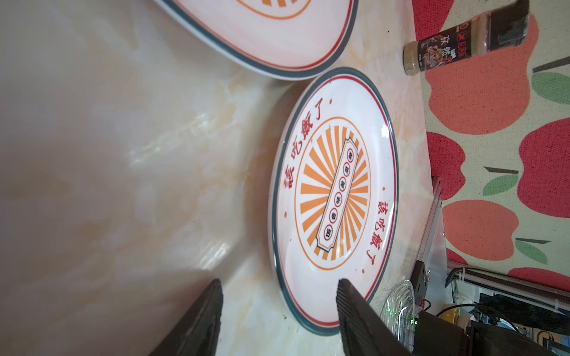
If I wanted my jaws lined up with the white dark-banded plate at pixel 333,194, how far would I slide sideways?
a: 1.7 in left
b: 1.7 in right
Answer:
b
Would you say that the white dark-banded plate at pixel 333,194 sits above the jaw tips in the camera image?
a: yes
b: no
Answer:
a
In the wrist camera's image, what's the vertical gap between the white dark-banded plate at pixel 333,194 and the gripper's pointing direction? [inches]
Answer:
0.2 in up
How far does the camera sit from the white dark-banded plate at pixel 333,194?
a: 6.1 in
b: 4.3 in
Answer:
a
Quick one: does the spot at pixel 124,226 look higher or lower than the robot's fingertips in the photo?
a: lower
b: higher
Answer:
b
